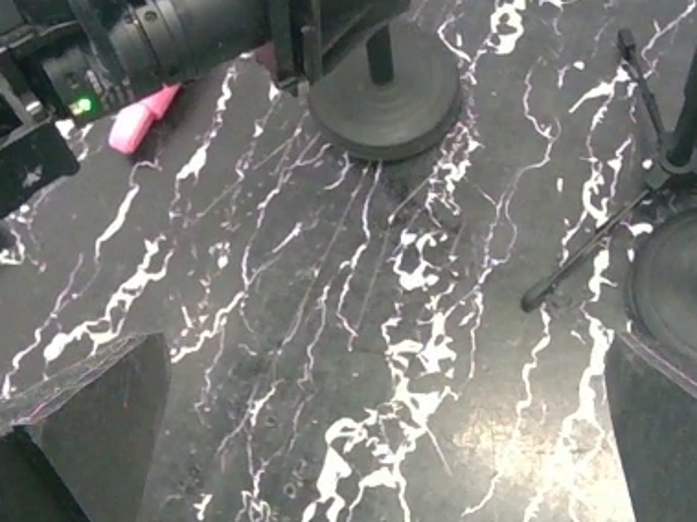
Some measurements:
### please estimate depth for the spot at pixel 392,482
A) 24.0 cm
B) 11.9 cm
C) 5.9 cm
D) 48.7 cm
D

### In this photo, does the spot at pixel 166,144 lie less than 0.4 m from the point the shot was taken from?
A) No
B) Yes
A

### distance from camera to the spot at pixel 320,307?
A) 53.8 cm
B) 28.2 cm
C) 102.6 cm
A

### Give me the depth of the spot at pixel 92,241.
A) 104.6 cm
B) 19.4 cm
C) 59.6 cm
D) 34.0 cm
C

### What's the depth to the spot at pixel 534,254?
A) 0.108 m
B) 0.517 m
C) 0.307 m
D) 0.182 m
B

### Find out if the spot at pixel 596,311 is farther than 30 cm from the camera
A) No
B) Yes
B

